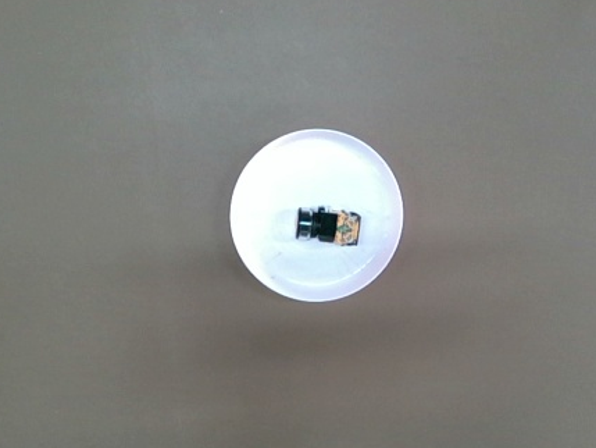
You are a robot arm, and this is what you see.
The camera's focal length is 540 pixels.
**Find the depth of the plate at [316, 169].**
58.1 centimetres

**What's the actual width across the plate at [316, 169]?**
18.5 centimetres

